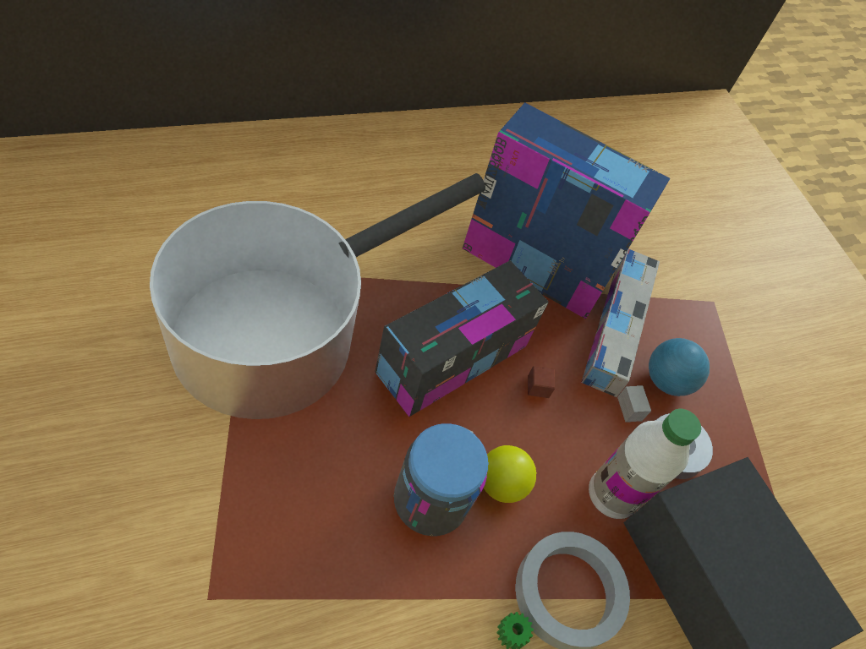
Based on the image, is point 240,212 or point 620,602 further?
point 240,212

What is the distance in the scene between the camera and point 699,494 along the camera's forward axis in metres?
0.688

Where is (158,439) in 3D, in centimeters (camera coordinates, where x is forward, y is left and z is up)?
(72.1, 27.2, -11.5)

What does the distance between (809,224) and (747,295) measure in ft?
0.653

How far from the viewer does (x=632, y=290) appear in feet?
2.890

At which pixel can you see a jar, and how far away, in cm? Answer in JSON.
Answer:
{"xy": [441, 479], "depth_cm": 63.4}

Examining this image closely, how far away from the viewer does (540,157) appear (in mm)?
759

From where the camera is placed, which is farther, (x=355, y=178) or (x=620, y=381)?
(x=355, y=178)

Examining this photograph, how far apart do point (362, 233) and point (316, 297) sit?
0.400ft

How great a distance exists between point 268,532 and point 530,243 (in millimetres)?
431

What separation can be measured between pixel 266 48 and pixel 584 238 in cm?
46.0

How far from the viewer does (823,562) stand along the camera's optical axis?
2.516ft

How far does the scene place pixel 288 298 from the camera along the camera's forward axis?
2.736 ft

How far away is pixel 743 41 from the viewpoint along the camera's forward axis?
1.135 metres

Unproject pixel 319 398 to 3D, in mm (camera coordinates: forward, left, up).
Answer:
(772, 121, -79)

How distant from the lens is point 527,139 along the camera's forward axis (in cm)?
76.6

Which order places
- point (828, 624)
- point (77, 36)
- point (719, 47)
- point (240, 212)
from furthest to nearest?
point (719, 47) > point (77, 36) > point (240, 212) > point (828, 624)

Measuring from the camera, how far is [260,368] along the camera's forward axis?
66.1 centimetres

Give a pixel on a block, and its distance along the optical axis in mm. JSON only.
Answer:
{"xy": [540, 382], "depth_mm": 803}
